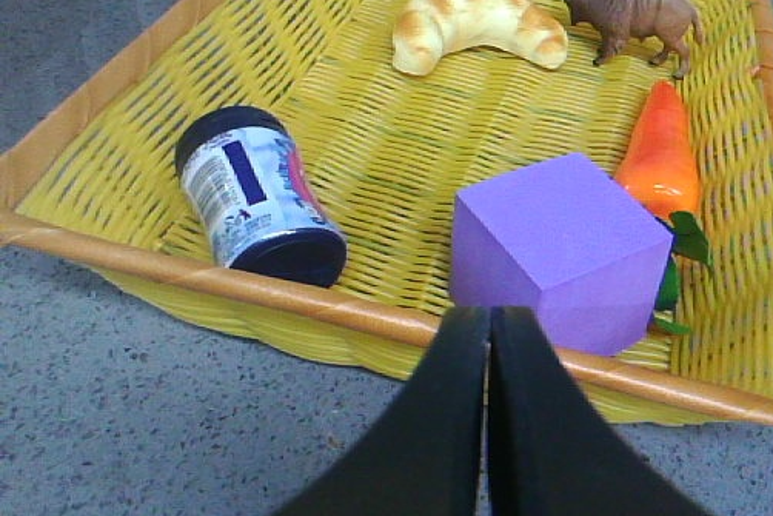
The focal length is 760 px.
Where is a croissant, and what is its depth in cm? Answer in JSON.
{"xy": [467, 11], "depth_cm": 45.4}
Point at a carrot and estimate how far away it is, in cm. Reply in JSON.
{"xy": [658, 168], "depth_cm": 34.8}
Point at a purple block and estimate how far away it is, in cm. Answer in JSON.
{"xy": [552, 237], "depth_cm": 27.6}
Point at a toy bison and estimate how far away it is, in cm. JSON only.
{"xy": [618, 2], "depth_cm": 45.9}
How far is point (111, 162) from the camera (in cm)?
29.3
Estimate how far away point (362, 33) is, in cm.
47.2
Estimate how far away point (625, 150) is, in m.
0.43
